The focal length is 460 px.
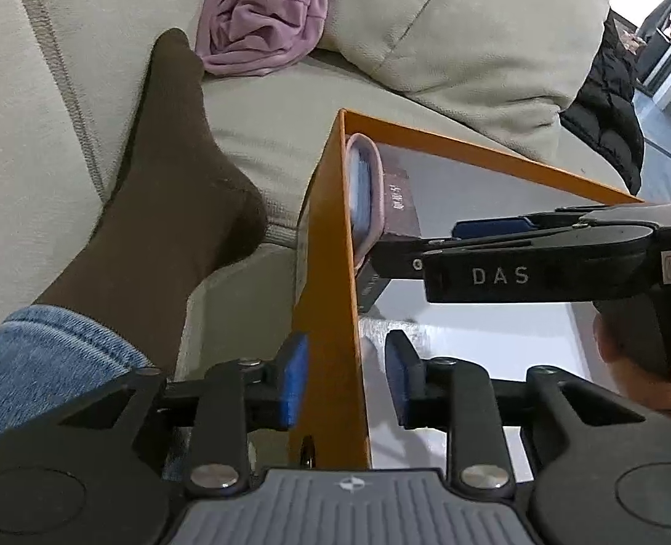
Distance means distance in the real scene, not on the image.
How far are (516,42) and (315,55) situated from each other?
227 millimetres

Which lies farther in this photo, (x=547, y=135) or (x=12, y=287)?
(x=547, y=135)

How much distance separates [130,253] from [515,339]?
0.273m

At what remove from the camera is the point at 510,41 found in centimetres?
43.1

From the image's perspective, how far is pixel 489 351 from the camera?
0.309 meters

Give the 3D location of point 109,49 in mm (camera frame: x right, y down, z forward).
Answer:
(-162, -153, 264)

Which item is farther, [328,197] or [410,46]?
[410,46]

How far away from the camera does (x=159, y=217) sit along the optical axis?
0.266 metres

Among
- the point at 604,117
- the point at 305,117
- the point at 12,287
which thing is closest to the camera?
the point at 12,287

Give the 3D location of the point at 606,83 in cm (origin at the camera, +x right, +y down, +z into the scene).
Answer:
(41.5, -28.1, 56.2)

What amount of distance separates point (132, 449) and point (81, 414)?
0.018 m

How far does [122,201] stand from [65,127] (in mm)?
63

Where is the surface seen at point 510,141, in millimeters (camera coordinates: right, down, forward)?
(194, -144, 466)

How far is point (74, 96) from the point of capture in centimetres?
24.7

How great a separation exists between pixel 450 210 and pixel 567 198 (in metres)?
0.088

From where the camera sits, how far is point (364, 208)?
0.234 meters

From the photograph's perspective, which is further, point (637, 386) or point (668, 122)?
point (668, 122)

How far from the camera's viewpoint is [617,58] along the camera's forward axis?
57.0 cm

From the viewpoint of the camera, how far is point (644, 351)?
0.164 meters

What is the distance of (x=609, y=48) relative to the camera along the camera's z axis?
564mm

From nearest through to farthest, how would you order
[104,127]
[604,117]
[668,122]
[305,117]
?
1. [104,127]
2. [305,117]
3. [604,117]
4. [668,122]

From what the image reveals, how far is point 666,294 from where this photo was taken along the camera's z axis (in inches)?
5.67

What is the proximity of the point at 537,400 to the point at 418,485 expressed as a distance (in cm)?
3.7
